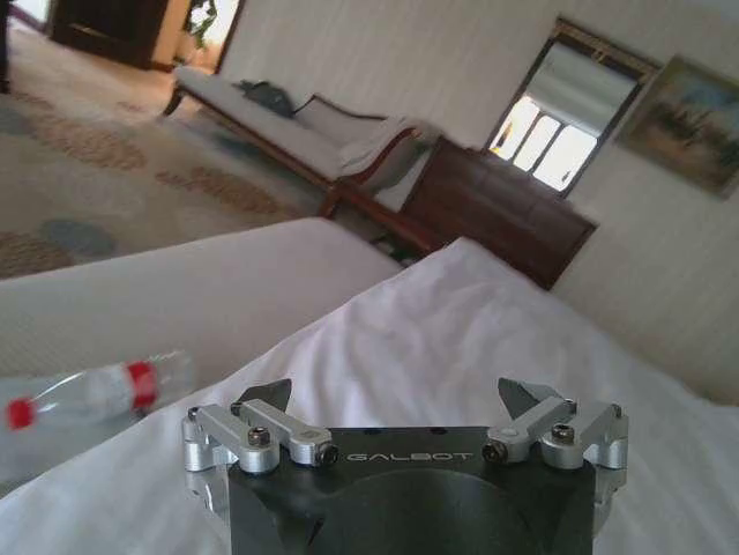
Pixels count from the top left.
depth to pixel 635,37 ... 2.97 metres.
depth to pixel 260,56 ... 3.83 metres.
depth to pixel 359,227 ... 3.29 metres.
depth to pixel 286,359 ... 0.62 metres.
depth to pixel 635,130 ... 3.07 metres.
depth to pixel 441,56 ... 3.38 metres.
straight-line distance pixel 179,194 to pixel 441,56 ... 2.21 metres.
depth of pixel 179,194 ... 2.36 metres.
